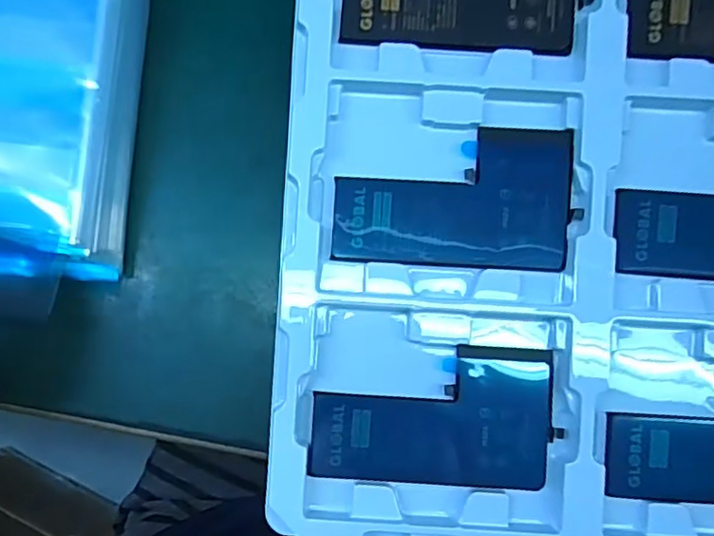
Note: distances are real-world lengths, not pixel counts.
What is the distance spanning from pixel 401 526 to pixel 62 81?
256 mm

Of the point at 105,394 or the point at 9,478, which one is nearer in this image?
the point at 105,394

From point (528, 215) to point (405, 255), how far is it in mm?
60

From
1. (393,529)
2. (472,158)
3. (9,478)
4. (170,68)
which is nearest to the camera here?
(393,529)

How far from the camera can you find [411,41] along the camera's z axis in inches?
11.89

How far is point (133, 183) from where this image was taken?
0.319 meters

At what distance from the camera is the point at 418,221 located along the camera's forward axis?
0.293 metres

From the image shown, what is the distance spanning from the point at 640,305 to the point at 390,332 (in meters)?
0.114

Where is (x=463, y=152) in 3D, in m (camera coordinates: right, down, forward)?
(0.049, -0.053, 0.299)

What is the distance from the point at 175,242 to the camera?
0.320m

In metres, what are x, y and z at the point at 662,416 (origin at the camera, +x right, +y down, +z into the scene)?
(0.141, 0.070, 0.288)

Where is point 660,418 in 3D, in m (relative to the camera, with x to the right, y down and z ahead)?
(0.140, 0.071, 0.286)

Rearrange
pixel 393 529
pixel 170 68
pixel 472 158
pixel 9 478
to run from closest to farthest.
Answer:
pixel 393 529, pixel 472 158, pixel 170 68, pixel 9 478

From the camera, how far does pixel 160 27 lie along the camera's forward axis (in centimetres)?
33.0

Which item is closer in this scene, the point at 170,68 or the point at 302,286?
the point at 302,286

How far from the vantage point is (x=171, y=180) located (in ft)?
1.064

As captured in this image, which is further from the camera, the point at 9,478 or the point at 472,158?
the point at 9,478

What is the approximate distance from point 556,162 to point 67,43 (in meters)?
0.234

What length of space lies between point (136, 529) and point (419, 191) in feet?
1.031

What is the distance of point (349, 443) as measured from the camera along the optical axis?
27.8 centimetres

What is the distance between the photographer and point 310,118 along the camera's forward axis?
290mm

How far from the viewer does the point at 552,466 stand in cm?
28.5

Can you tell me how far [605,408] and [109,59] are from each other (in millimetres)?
282
